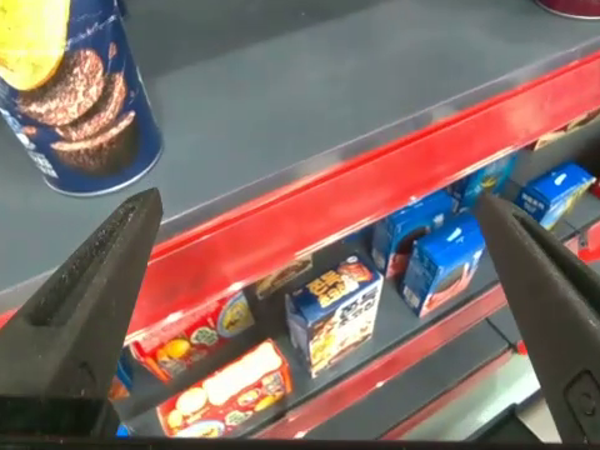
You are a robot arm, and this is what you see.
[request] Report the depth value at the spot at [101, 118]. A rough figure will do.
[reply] About 7 inches
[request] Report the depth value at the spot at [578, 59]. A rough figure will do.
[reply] About 12 inches
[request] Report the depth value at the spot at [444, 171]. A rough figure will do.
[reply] About 10 inches
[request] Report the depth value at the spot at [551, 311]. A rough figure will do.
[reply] About 4 inches
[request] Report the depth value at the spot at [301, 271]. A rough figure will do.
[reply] About 23 inches
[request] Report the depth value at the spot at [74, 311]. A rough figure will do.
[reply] About 3 inches
